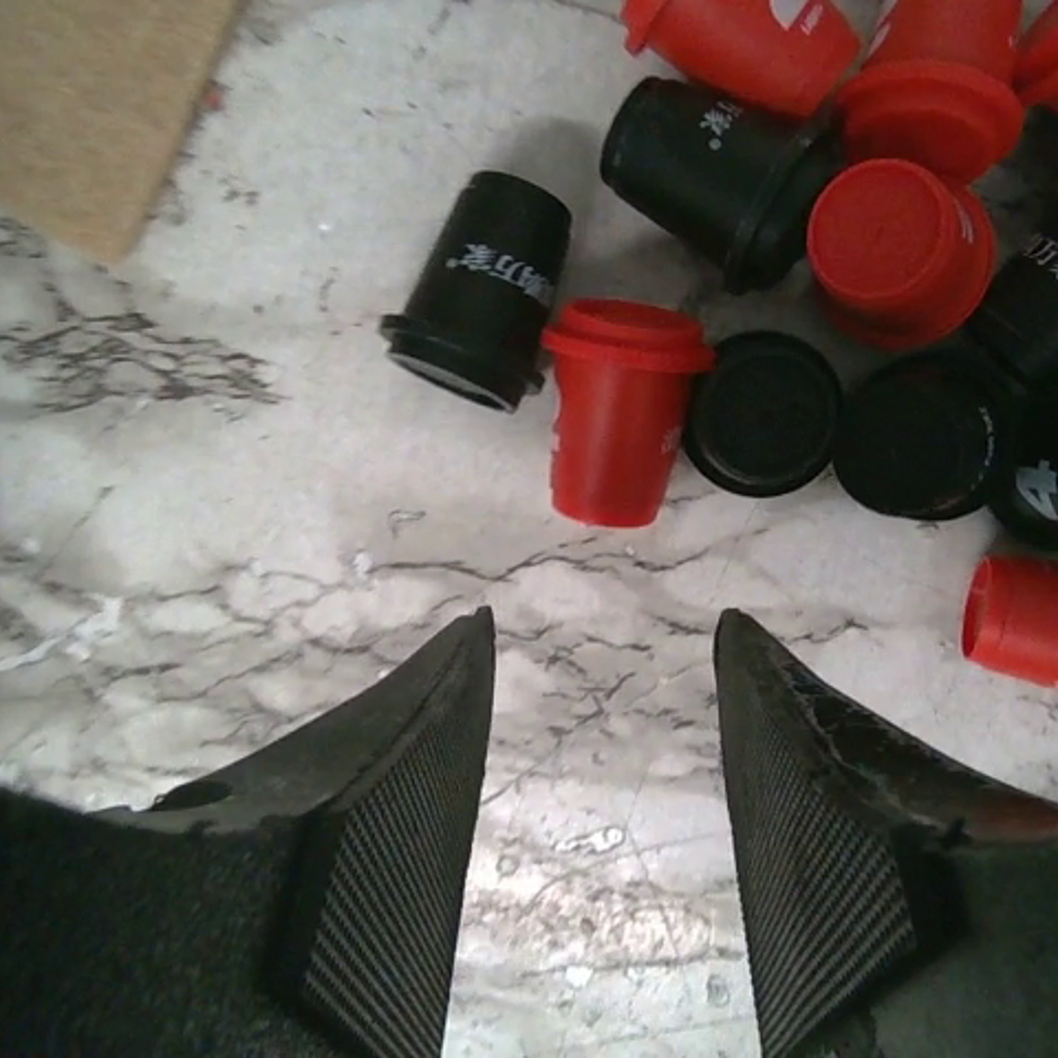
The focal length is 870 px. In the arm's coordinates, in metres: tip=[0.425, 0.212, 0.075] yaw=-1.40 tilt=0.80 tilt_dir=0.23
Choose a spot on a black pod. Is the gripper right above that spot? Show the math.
Black pod: at (468, 329)
Where the gripper would land: (612, 590)
Gap right in the picture ≈ -0.025 m
Gap up in the picture ≈ 0.057 m
Picture right, in the arm's axes = (cos(yaw), sin(yaw)) = (cos(-1.40), sin(-1.40)) = (0.170, -0.985)
Picture up, in the arm's axes = (-sin(yaw), cos(yaw)) = (0.985, 0.170)
Move = gap right * picture right + gap up * picture up = -0.025 * (0.170, -0.985) + 0.057 * (0.985, 0.170) = (0.052, 0.034) m
New position = tip + move = (0.425, 0.212) + (0.052, 0.034) = (0.477, 0.246) m
Distance to move = sqrt(0.052^2 + 0.034^2) = 0.062 m
Lined up (within 0.02 m)? 0.062 >= 0.02, so no
